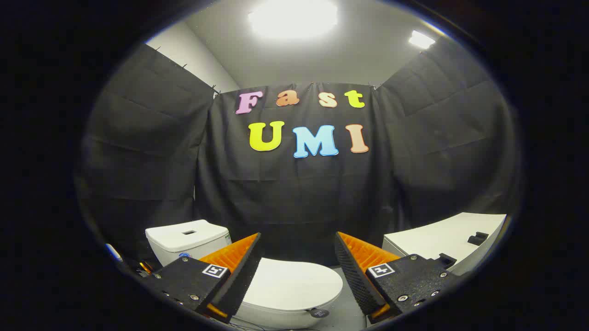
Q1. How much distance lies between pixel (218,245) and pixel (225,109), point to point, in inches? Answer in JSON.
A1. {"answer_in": 52.5}

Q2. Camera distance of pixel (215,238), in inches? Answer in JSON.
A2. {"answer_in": 18.6}

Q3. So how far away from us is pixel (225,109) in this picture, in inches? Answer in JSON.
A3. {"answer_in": 47.9}

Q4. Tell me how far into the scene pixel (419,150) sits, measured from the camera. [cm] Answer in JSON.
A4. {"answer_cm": 86.6}

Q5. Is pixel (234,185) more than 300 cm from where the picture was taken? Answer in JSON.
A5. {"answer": false}

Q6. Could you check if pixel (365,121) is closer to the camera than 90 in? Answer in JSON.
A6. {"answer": true}

